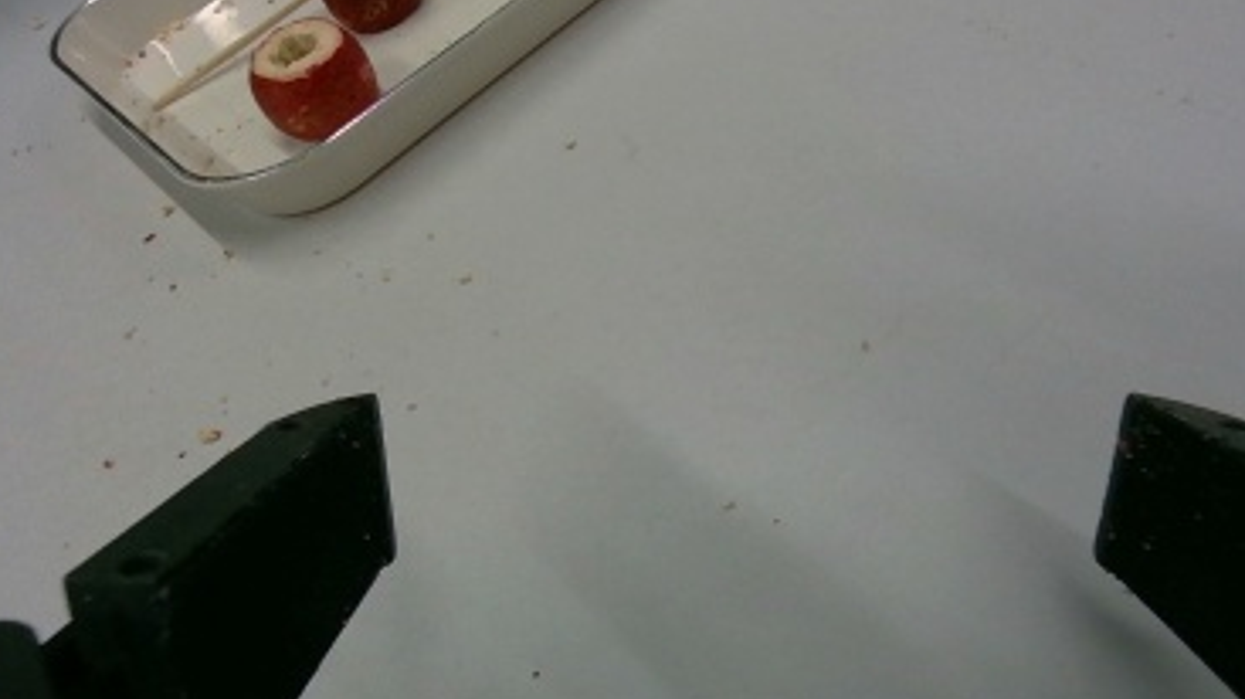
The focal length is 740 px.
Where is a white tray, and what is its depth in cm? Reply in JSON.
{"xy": [154, 25], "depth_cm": 25.0}
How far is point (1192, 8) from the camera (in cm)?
16.5
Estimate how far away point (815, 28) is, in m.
0.187
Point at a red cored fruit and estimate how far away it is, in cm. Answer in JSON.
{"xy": [313, 72], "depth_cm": 18.1}
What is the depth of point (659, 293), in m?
0.149
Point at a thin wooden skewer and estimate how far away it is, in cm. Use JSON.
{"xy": [188, 86], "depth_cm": 22.8}
